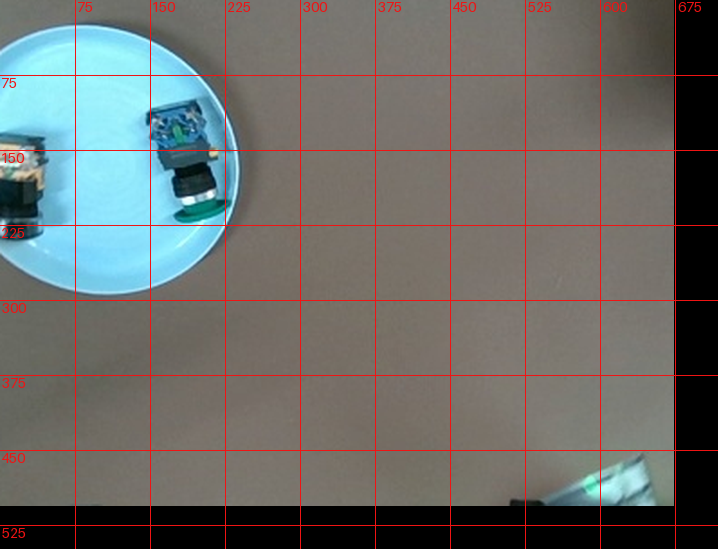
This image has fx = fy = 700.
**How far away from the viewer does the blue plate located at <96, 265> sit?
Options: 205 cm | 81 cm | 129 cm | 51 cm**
51 cm

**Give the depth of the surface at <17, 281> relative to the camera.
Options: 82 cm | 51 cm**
51 cm

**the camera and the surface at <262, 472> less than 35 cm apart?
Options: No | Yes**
No

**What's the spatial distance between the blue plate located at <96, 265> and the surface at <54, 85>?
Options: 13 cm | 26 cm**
13 cm

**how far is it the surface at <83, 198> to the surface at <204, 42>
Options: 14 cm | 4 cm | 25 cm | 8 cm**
14 cm

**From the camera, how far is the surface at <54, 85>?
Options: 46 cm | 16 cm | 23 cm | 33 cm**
46 cm

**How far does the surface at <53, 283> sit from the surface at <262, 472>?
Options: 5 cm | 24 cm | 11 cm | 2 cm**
24 cm

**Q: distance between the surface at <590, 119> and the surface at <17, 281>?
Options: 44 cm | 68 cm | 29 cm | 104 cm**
44 cm

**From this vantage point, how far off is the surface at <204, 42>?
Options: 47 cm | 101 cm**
47 cm

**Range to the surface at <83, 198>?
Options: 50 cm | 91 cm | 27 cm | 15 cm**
50 cm

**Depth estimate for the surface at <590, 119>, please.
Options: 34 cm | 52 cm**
52 cm

